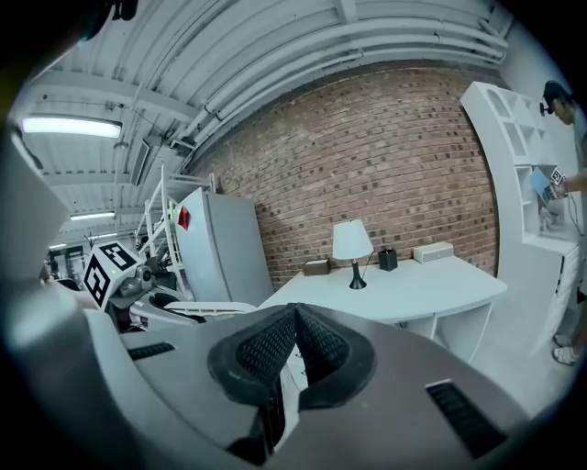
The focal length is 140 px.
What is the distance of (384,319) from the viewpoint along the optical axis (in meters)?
0.432

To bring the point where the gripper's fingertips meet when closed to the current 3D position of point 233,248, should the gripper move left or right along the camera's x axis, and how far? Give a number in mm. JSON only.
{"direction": "left", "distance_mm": 455}

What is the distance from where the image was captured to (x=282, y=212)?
125.1cm

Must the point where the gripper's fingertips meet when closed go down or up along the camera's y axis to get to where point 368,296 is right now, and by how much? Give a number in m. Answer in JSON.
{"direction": "down", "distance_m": 0.245}

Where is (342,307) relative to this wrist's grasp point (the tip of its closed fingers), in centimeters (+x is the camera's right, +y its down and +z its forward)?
(22.0, 27.9, 46.8)

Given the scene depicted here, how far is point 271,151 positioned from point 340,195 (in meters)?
0.810

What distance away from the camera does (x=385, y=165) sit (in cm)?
85.7

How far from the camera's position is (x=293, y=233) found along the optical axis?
123.3 cm

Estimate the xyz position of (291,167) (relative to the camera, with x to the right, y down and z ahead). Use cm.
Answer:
(-4.3, -60.8, 115.7)

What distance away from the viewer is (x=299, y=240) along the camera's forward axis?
121.5 centimetres

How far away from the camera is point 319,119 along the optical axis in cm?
99.3

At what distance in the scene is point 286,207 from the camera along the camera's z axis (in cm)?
122.6

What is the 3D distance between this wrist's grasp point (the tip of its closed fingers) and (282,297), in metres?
0.780

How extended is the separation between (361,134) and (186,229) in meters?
1.539

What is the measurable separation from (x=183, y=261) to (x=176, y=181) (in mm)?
821

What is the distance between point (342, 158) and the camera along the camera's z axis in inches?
38.43

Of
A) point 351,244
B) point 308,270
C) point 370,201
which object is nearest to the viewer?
point 351,244

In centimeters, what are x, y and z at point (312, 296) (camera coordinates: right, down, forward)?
(9.3, 34.7, 75.4)

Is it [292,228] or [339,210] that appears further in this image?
[292,228]

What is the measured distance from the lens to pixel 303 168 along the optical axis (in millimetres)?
1116

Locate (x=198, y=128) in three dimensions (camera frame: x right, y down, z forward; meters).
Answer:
(-1.232, -1.350, 1.271)

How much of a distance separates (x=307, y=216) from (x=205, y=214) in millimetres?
770

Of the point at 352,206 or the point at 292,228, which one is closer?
the point at 352,206

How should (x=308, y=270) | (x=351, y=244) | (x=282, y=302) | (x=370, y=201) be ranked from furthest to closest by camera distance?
(x=308, y=270) > (x=370, y=201) > (x=282, y=302) > (x=351, y=244)

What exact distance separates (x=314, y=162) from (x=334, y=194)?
319 millimetres

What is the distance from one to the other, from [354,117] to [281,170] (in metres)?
0.783

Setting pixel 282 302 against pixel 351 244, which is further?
pixel 282 302
